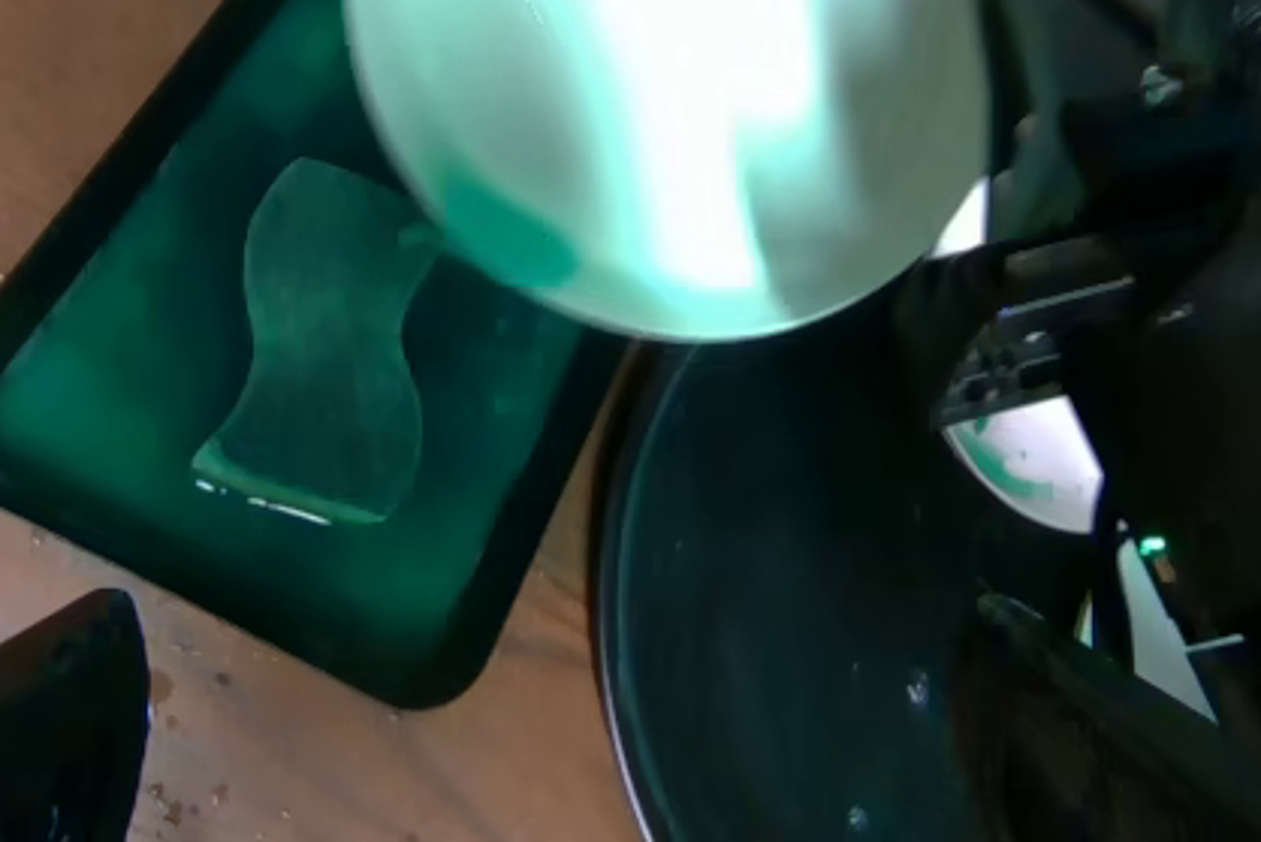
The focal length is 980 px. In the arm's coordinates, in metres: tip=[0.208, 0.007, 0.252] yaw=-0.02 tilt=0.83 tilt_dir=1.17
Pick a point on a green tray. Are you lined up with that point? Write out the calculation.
Green tray: at (324, 490)
Spot straight below the gripper: (248, 612)
Gap right in the picture ≈ 0.022 m
Gap up in the picture ≈ 0.041 m
Picture right, in the arm's axes = (cos(yaw), sin(yaw)) = (cos(-0.02), sin(-0.02)) = (1.000, -0.020)
Picture up, in the arm's axes = (-sin(yaw), cos(yaw)) = (0.020, 1.000)
Move = gap right × picture right + gap up × picture up = 0.022 × (1.000, -0.020) + 0.041 × (0.020, 1.000) = (0.023, 0.041) m
Target = tip + move = (0.208, 0.007) + (0.023, 0.041) = (0.231, 0.048) m
Distance to move = √(0.023² + 0.041²) = 0.047 m
Lined up (within 0.02 m)? 0.047 ≥ 0.02, so no
